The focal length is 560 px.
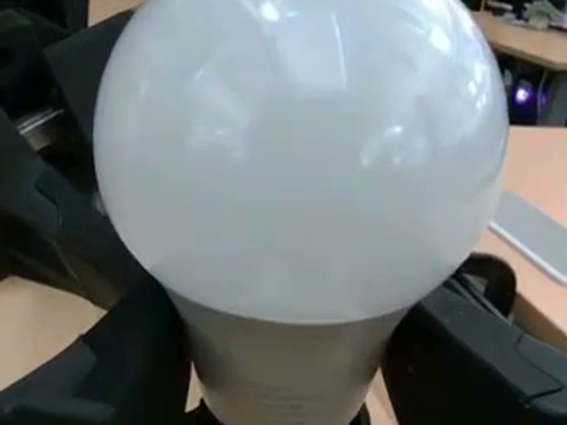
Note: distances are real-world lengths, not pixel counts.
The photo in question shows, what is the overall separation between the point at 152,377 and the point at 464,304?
0.048 m

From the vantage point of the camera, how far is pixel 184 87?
0.210 feet

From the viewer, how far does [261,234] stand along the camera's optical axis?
0.214 ft

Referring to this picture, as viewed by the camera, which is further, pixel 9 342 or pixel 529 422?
pixel 9 342

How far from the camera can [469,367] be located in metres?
0.074

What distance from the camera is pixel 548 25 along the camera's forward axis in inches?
123.11

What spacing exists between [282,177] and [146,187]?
1.7 cm

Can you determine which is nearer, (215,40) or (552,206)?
(215,40)

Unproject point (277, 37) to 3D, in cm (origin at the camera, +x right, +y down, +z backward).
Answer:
(-0.1, -2.0, -6.3)

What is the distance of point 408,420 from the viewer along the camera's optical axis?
0.303ft

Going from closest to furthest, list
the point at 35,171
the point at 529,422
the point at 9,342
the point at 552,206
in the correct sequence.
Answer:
the point at 529,422 → the point at 35,171 → the point at 9,342 → the point at 552,206

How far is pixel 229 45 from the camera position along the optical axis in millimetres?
63

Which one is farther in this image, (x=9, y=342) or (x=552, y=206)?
(x=552, y=206)

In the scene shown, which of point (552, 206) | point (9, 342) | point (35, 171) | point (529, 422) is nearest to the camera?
point (529, 422)

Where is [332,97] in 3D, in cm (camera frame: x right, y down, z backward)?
(0.5, -1.3, -6.3)

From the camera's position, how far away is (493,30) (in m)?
2.865

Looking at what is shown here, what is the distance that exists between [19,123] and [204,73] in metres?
0.102

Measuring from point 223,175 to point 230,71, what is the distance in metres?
0.012

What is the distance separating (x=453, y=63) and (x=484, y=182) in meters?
0.016

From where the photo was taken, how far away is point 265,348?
75 mm

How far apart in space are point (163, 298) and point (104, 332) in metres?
0.014

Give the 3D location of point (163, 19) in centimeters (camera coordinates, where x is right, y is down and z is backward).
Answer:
(-1.5, -2.4, -6.7)

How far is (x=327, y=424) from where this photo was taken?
0.322 ft
